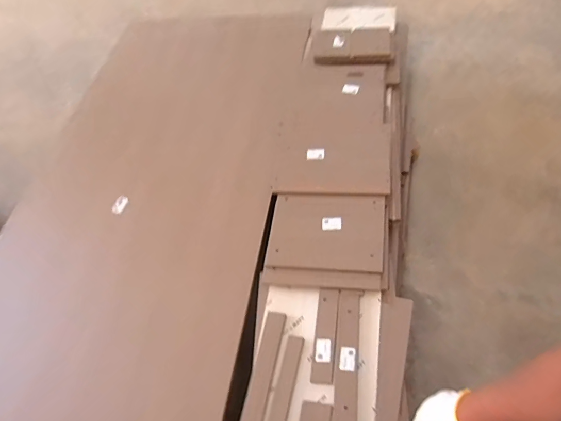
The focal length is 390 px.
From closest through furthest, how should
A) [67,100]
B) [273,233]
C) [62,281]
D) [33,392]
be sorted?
[273,233], [33,392], [62,281], [67,100]

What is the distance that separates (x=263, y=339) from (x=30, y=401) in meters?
0.857

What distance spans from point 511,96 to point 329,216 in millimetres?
1210

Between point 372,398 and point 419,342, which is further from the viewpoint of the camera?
point 419,342

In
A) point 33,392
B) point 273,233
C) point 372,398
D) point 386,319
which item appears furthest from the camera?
point 33,392

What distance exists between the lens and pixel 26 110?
7.855 feet

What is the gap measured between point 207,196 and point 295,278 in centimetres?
76.0

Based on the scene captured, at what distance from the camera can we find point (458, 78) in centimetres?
193.1

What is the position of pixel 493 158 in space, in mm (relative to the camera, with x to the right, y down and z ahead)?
(929, -226, 1586)

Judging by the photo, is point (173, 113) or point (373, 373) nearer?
point (373, 373)

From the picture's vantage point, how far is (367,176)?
126.0 centimetres

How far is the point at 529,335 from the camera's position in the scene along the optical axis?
4.100 feet

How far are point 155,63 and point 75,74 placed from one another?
93.4 centimetres

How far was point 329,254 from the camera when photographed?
3.757ft

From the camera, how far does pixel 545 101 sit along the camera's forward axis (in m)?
1.641

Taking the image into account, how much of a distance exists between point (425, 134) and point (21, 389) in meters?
1.768

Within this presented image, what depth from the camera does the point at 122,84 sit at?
1.816 meters

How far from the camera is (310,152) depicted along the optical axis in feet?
4.346

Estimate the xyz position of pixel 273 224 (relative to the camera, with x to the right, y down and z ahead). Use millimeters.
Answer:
(-18, 45, 1228)

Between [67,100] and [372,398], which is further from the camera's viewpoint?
[67,100]

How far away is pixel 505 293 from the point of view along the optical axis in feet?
4.405

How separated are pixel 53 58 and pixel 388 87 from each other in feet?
6.390

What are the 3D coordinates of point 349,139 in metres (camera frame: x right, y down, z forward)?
(0.249, -0.251, 1.357)
